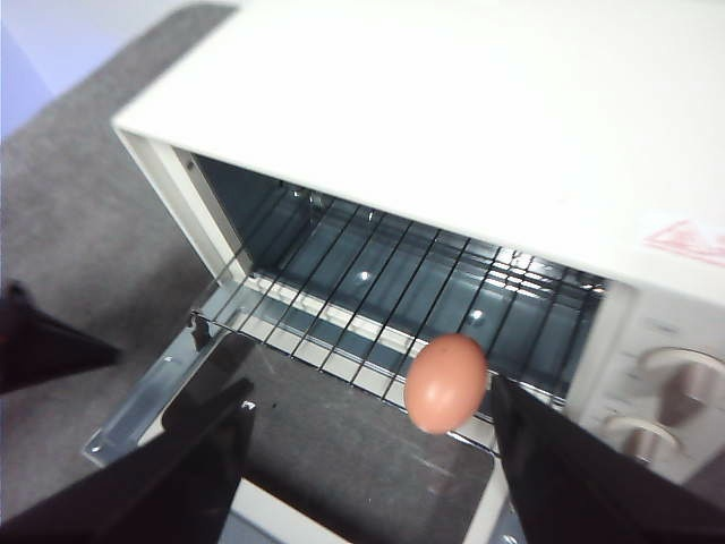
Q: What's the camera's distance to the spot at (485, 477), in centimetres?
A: 34.6
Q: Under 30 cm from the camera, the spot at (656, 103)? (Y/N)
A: Y
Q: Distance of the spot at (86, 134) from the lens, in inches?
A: 26.4
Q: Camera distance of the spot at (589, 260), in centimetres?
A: 19.7
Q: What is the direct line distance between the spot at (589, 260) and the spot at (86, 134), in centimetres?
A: 68.0
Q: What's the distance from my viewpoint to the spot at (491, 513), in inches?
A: 13.0
